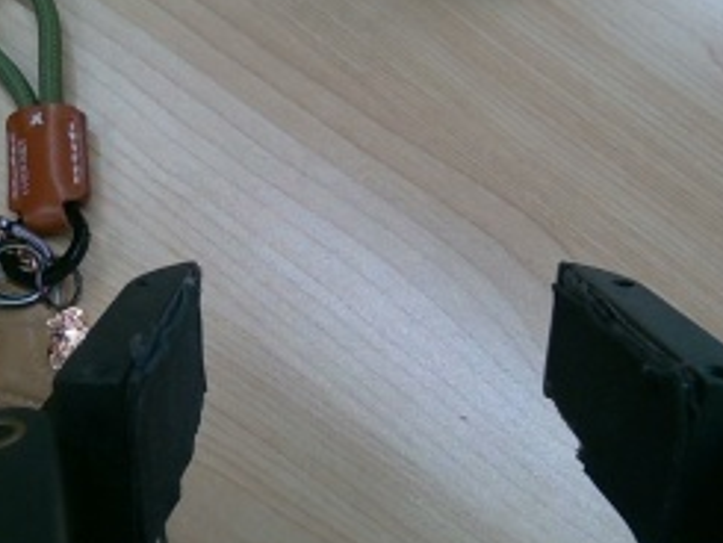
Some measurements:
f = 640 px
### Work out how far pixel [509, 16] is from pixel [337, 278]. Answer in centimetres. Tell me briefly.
It's about 11.7 cm.

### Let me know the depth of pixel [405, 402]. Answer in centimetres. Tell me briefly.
Roughly 19.0 cm.

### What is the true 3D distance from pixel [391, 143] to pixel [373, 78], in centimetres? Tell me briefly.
They're about 2.5 cm apart.

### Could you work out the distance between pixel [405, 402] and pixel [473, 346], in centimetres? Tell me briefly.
~2.7 cm

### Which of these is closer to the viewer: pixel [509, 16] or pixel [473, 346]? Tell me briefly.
Pixel [473, 346], I think.

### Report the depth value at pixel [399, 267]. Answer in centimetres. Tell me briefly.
The depth is 20.2 cm.

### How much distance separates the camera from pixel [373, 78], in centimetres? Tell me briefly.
The camera is 22.0 cm from pixel [373, 78].

